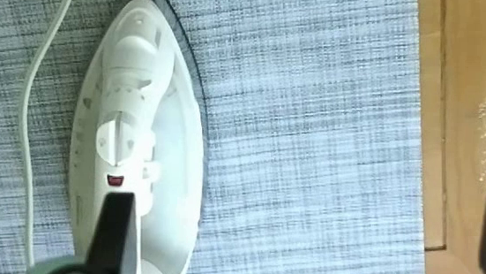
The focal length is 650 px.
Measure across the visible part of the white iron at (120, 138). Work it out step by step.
Real span ~ 10.8 cm
Opposite edges: (70, 135), (204, 145)
Apparent span = sqrt((204 - 70)**2 + (145 - 135)**2) = 134 px
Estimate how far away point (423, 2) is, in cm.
50.7
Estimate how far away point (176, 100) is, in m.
0.495
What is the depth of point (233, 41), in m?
0.525
